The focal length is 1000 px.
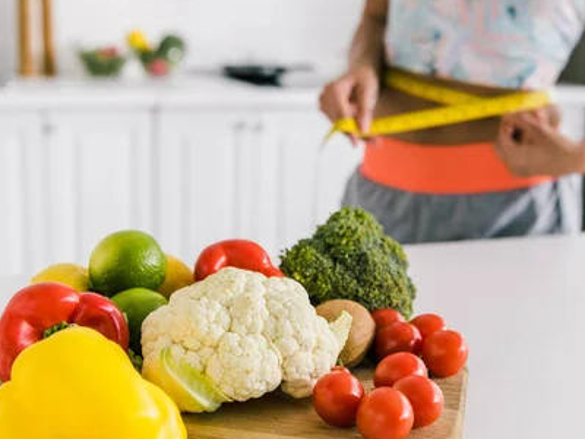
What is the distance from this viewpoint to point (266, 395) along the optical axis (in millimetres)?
924

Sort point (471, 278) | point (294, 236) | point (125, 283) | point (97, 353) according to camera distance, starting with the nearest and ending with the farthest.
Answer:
point (97, 353), point (125, 283), point (471, 278), point (294, 236)

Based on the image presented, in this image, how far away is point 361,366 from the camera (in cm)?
103

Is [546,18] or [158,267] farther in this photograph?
[546,18]

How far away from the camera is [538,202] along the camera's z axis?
1.74m

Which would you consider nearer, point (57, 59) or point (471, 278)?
point (471, 278)

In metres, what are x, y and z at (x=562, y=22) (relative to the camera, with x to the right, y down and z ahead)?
(0.45, -0.33, 1.66)

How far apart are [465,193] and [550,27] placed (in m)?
0.31

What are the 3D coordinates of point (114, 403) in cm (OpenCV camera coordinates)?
(-14, 14, 77)

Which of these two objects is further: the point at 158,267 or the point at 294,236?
the point at 294,236

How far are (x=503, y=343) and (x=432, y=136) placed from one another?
63cm

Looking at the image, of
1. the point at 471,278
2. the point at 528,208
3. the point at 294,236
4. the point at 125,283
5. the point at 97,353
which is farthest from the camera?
the point at 294,236

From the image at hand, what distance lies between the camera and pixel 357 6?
3998mm

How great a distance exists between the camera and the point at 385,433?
32.0 inches

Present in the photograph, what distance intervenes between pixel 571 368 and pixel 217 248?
410mm

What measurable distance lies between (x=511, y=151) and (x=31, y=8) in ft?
8.17

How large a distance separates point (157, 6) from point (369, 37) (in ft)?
6.81

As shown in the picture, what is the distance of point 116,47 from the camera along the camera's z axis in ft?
11.7

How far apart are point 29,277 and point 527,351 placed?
2.31 feet

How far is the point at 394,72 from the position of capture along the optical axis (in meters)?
1.81

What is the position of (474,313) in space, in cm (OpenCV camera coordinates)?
(23, 12, 127)

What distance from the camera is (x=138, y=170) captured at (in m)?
3.20

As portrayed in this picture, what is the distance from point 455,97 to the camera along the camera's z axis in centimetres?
171
